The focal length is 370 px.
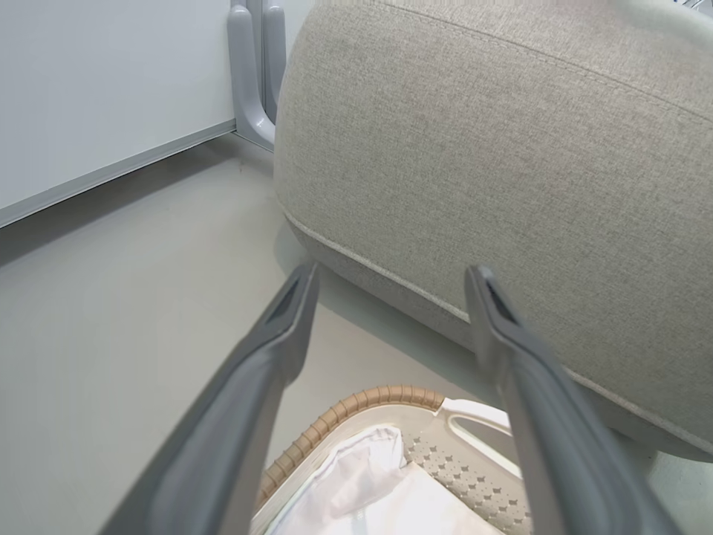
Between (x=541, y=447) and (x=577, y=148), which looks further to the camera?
(x=577, y=148)

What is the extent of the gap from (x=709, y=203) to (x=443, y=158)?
166 millimetres

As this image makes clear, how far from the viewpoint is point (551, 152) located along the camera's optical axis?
8.71 inches

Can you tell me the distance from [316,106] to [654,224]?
26.0 centimetres

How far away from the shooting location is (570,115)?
0.213 meters

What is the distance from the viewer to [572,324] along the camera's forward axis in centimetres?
27.1

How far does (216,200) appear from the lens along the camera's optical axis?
560 millimetres

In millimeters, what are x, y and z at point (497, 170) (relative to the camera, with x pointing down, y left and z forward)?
(-67, -98, 241)

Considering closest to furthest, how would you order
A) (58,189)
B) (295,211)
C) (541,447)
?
(541,447) → (295,211) → (58,189)

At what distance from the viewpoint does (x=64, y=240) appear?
1.524 feet

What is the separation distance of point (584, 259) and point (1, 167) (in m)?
0.544

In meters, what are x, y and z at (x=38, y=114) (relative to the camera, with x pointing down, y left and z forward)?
(-0.157, 0.326, 0.370)

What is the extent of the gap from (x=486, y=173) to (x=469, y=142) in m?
0.025

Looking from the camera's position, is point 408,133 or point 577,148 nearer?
point 577,148

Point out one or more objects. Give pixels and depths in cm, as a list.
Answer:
- grey post [243, 65]: 53.8 cm
- seat [573, 186]: 22.2 cm
- baseboard [53, 193]: 42.5 cm

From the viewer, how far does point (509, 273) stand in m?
0.276

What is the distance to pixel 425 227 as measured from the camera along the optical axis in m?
0.293

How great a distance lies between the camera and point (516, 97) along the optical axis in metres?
0.223
